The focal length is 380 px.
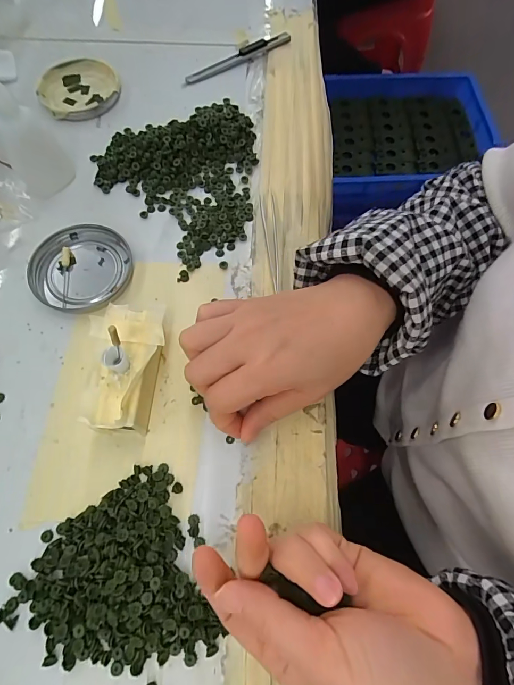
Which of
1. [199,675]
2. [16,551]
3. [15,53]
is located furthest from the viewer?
[15,53]

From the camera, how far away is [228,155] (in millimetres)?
354

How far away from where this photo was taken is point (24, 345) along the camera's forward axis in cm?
28.6

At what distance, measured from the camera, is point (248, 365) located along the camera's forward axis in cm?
21.5

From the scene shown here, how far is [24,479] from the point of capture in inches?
9.87

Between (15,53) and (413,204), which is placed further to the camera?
(15,53)

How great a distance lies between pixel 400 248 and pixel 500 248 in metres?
0.127

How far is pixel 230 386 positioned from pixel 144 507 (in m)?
0.095

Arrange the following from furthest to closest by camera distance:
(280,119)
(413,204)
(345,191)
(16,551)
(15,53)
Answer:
(345,191)
(15,53)
(280,119)
(413,204)
(16,551)

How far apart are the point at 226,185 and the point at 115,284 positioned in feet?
0.443

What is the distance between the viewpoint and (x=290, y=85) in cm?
38.4

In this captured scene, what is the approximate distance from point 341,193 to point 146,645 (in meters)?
0.896

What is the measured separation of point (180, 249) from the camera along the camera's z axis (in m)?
0.318

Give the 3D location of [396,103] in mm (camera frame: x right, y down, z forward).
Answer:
(380, -654, 1034)

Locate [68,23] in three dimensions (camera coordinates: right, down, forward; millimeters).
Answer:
(-223, -378, 448)

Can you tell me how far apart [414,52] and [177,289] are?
4.612ft

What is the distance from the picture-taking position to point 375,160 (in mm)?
959

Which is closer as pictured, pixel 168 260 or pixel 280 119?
pixel 168 260

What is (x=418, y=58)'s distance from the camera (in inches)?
49.73

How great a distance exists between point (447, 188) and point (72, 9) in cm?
49.9

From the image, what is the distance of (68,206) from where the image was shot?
1.095ft

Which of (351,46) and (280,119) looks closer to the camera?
(280,119)

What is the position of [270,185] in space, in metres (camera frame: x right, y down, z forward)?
(0.012, -0.140, 0.336)
